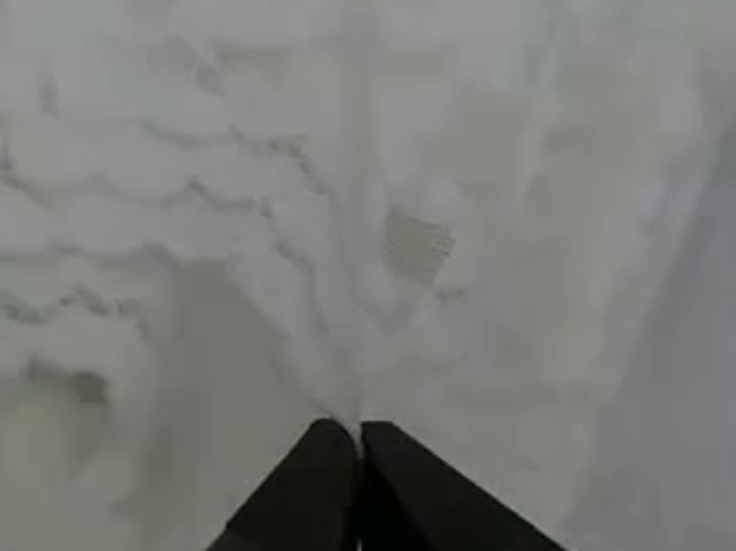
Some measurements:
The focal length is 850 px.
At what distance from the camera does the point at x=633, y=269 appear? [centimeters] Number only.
19.7
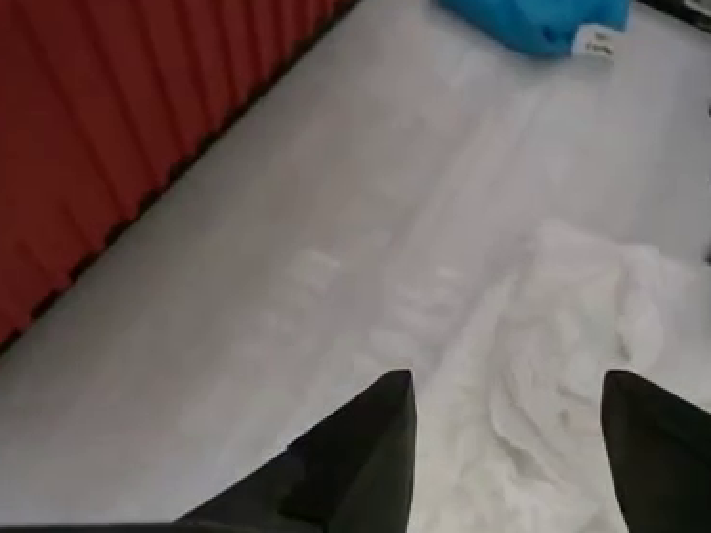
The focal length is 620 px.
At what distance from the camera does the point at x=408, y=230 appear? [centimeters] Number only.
48.3
